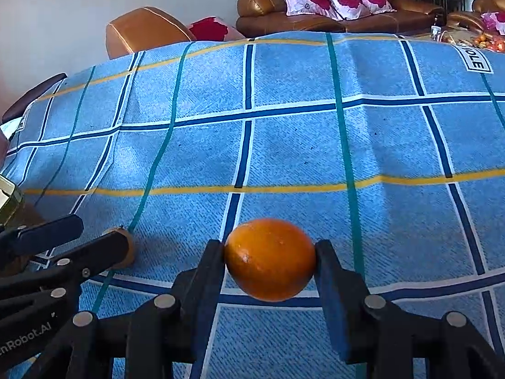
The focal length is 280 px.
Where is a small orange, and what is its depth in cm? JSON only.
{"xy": [267, 253], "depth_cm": 10.1}
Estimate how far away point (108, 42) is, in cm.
128.8
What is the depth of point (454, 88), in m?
0.205
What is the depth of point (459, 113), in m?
0.194
